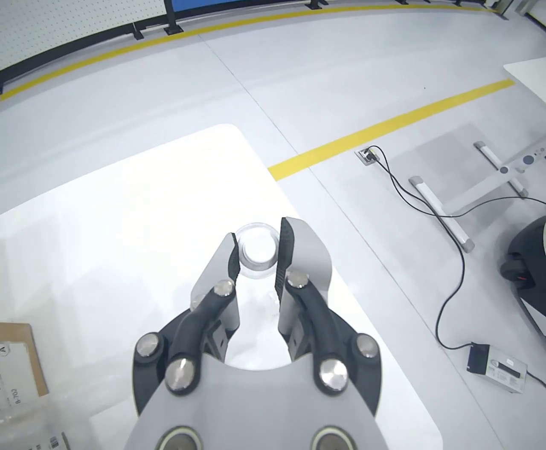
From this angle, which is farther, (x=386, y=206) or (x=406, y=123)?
(x=406, y=123)

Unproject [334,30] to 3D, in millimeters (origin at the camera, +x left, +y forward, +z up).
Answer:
(-643, 1744, 1862)

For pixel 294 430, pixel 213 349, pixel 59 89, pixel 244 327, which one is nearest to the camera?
pixel 294 430

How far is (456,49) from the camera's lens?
76.49 inches

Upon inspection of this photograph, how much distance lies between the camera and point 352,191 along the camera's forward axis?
3.419ft

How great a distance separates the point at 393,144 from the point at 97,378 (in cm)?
155.4

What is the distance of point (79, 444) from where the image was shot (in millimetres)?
203

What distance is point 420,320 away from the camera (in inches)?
32.50

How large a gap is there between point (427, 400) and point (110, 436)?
1031 mm

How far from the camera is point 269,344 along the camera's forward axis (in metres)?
0.252

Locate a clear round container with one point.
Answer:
(254,252)

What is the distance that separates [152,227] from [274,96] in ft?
4.403

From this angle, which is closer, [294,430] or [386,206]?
[294,430]

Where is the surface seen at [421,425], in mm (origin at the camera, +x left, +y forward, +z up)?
(-192, 230, -239)

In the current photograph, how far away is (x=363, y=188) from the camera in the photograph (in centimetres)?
105.6

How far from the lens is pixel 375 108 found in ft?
4.372

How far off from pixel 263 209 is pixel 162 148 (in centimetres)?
20.3

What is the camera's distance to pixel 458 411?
0.712m
